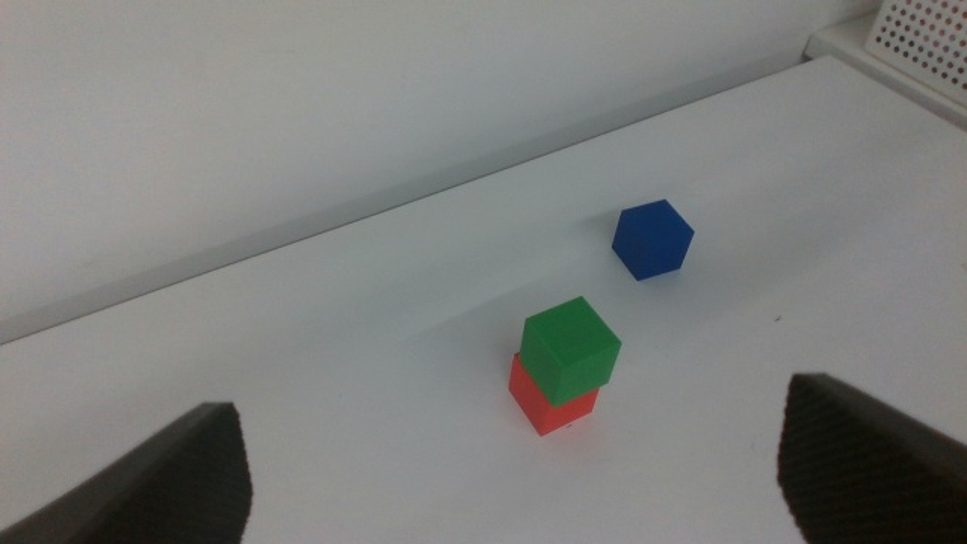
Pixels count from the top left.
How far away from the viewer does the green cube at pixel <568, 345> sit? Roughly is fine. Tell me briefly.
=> The range from the camera to the green cube at pixel <568, 345> is 47 cm.
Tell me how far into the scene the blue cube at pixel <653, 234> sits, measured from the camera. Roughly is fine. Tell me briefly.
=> The distance between the lens and the blue cube at pixel <653, 234> is 63 cm.
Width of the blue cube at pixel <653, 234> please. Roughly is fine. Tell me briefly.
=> The width across the blue cube at pixel <653, 234> works out to 7 cm.
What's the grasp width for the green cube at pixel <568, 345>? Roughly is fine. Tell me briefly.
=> The estimated width of the green cube at pixel <568, 345> is 7 cm.
